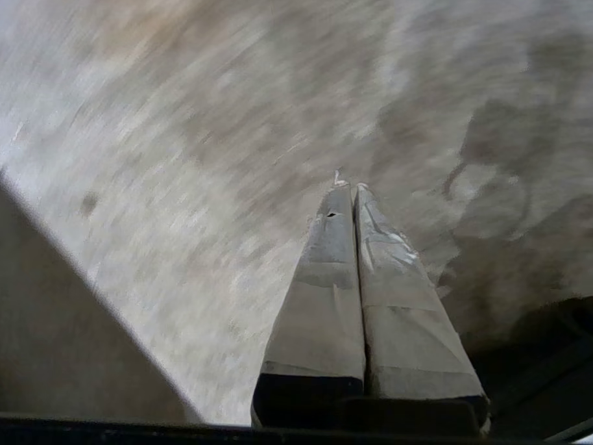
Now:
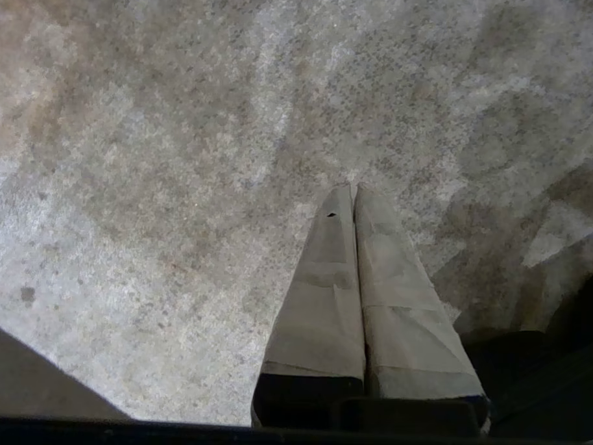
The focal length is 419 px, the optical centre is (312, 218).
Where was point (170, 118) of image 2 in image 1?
[296, 56]
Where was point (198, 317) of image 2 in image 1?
[259, 263]
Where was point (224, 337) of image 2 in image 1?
[277, 290]
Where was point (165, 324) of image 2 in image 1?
[221, 263]
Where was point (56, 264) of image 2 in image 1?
[130, 176]
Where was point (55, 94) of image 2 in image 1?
[194, 5]
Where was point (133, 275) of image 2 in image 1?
[207, 205]
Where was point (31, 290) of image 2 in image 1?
[94, 199]
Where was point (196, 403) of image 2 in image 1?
[225, 355]
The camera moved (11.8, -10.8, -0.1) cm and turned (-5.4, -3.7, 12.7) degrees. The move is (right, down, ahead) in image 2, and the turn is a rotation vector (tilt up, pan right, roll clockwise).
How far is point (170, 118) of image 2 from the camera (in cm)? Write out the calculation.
Match in image 1: (296, 56)
Lens distortion: small
With the camera's turn undone = (296, 56) rotated by (5.4, 3.7, -12.7) degrees = (282, 15)
Disparity in x = 282 - 170 = 112 px
Pixels from centre = 282 - 312 = -30 px
Depth = (focal length · move right - pixels from centre · move ahead) / disparity = (419 · 11.8 - (-30) · (-0.1)) / 112 = (4944.2 - 3) / 112 = 4941.2 / 112 = 44.1 cm
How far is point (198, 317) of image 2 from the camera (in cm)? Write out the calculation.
Match in image 1: (259, 263)
Lens distortion: small
With the camera's turn undone = (259, 263) rotated by (5.4, 3.7, -12.7) degrees = (293, 231)
Disparity in x = 293 - 198 = 95 px
Pixels from centre = 293 - 312 = -19 px
Depth = (focal length · move right - pixels from centre · move ahead) / disparity = (419 · 11.8 - (-19) · (-0.1)) / 95 = (4944.2 - 1.9) / 95 = 4942.3 / 95 = 52.0 cm
